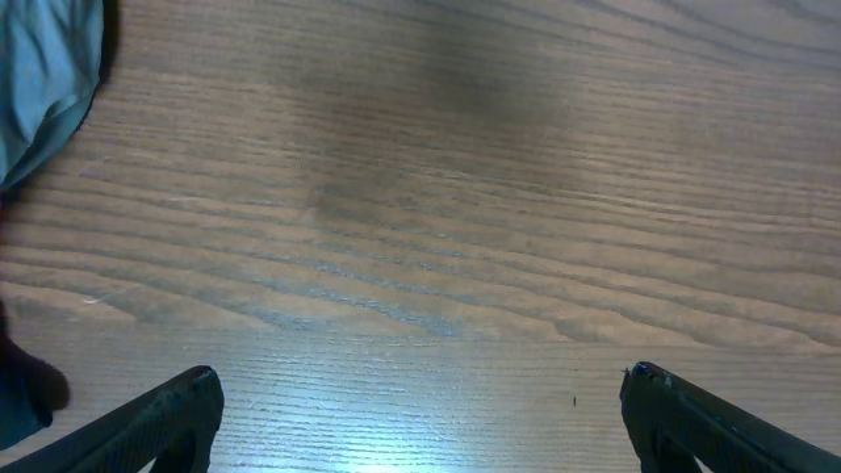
The gripper needs to line up with the fabric near x=50, y=28; what side-to-side move does that take? Answer in m.

0.178 m to the left

Along the approach direction, how far is the fabric near x=50, y=28 past the fingertips? Answer in m.

About 0.154 m

